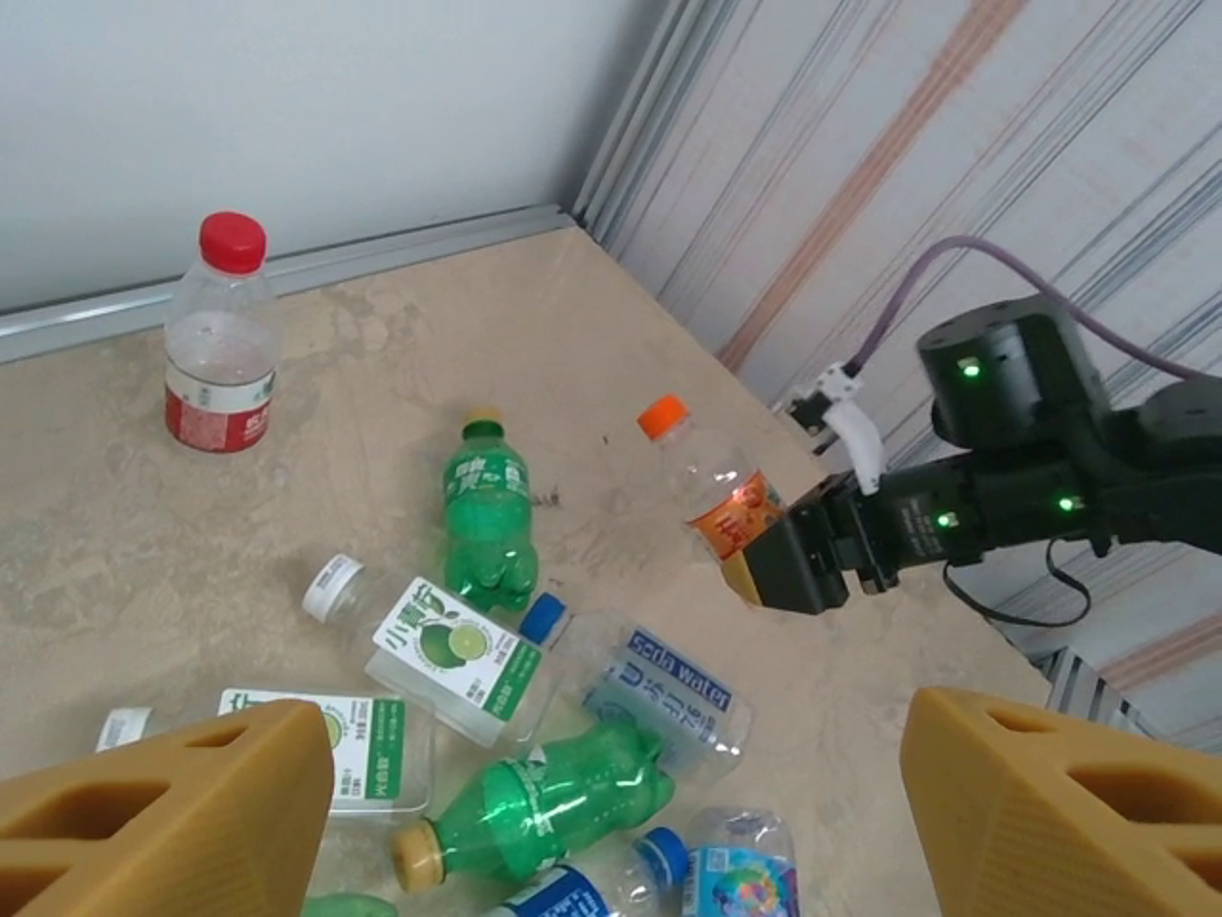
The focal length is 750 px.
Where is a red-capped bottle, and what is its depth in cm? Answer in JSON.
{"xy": [222, 323], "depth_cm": 41.5}
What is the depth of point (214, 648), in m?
0.424
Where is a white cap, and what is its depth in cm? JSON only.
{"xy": [340, 568], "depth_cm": 44.3}
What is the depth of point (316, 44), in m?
0.576
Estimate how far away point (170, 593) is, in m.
0.432
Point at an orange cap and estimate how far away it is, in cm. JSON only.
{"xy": [663, 415], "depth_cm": 47.2}
